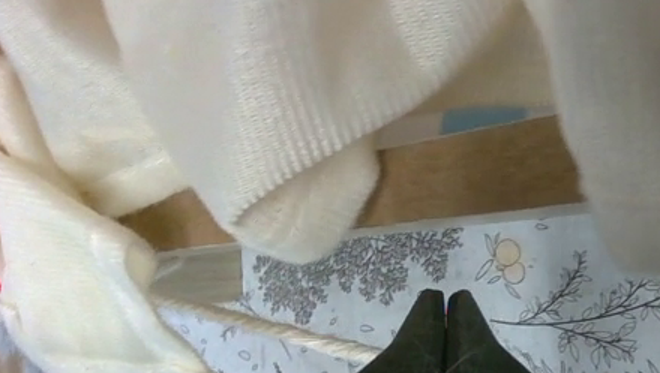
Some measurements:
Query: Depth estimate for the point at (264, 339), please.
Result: Approx. 12.3 inches
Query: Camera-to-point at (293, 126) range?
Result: Approx. 3.5 inches
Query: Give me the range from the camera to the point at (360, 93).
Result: Approx. 3.4 inches
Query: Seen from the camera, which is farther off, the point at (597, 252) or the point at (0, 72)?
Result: The point at (597, 252)
